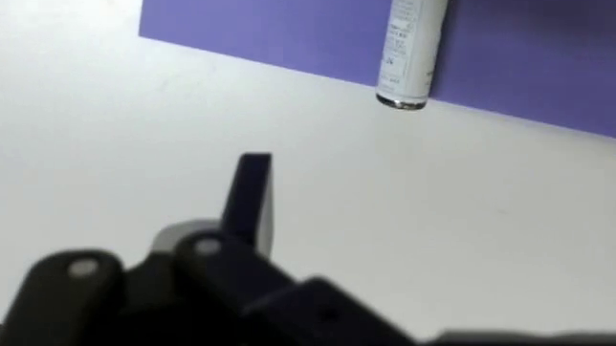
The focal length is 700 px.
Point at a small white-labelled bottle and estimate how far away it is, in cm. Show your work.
Pixel: (414, 29)
Edges: (389, 15), (444, 24)
Size in pixels = √((444 − 389)² + (24 − 15)²) = 56 px
Actual size ≈ 2.5 cm
Distance from the camera = focal length × actual size / size in pixels = 700 × 2.5 / 56 = 31.2 cm
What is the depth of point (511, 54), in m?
0.336
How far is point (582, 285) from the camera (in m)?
0.375
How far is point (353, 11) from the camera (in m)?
0.329
